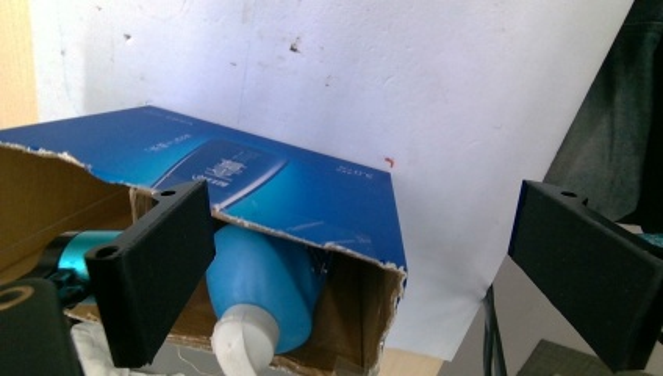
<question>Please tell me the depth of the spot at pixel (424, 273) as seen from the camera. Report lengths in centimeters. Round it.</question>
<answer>37 cm</answer>
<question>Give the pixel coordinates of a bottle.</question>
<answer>(266, 285)</answer>
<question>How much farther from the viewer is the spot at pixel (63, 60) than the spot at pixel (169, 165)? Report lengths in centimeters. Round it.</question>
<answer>11 cm</answer>
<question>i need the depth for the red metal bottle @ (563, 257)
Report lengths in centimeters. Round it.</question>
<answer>The camera can't see the red metal bottle from here.</answer>
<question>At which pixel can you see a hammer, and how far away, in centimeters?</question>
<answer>There isn't a hammer in this view.</answer>
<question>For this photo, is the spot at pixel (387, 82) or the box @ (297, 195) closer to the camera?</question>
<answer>the box @ (297, 195)</answer>
